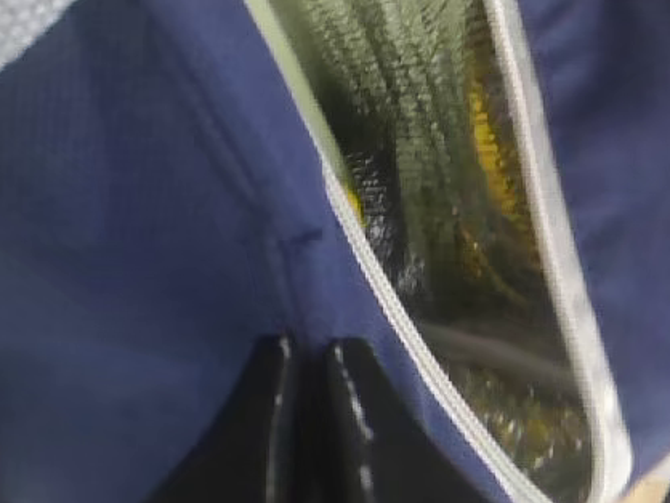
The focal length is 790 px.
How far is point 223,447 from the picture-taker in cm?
8.7

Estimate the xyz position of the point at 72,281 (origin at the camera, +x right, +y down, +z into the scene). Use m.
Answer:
(-0.040, 0.005, 0.119)

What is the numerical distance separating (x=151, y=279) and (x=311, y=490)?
1.49 inches

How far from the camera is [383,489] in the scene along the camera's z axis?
8.0 cm

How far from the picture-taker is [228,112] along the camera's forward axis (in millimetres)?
100

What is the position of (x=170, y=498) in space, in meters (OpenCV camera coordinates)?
(-0.016, 0.024, 0.077)

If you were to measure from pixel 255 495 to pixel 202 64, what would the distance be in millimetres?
51

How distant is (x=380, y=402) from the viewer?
0.317 feet

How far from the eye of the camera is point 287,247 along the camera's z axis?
0.353 ft

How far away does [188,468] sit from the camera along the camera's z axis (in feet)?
0.272

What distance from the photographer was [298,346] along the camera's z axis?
0.111 metres

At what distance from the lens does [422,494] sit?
0.079m

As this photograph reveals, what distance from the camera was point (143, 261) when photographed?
0.379ft

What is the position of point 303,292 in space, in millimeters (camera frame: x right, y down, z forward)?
(-4, 6, 110)
